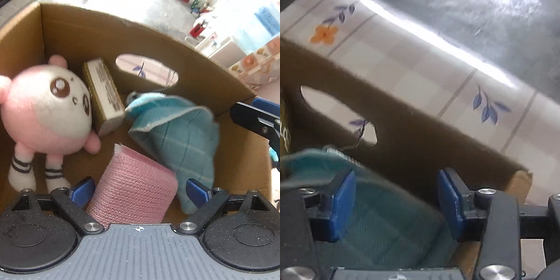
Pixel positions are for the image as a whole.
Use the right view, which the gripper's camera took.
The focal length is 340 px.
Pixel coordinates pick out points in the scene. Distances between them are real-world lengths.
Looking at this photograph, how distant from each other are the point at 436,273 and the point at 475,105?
29.5cm

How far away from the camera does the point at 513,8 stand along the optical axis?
3.759 ft

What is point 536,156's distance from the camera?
1.069 ft

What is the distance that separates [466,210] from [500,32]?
3.483 feet

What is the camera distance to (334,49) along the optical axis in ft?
1.188

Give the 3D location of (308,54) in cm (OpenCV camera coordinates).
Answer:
(-7.7, -5.8, 22.2)

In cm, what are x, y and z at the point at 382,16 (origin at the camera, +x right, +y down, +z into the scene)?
(-4.6, -15.1, 40.0)

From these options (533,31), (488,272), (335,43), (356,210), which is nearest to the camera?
(488,272)

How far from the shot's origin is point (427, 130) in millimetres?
210

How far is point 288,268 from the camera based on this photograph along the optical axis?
6.1cm

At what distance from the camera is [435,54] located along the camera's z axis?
1.227ft

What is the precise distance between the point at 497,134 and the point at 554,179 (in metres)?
0.073

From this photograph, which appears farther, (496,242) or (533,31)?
(533,31)

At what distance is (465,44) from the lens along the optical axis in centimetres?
100.6

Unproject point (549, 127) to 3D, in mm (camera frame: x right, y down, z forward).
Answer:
(138, -11, 347)

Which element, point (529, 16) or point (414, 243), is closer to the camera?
point (414, 243)

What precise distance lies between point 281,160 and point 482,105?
20.5 cm

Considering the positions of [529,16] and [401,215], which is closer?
[401,215]

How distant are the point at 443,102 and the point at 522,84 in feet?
0.336

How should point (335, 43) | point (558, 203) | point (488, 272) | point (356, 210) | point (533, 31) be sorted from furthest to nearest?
point (533, 31) → point (335, 43) → point (356, 210) → point (558, 203) → point (488, 272)

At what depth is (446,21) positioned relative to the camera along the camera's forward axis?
1047mm

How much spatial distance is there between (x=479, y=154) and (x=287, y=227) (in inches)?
5.46

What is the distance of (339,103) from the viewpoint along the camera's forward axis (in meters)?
0.262
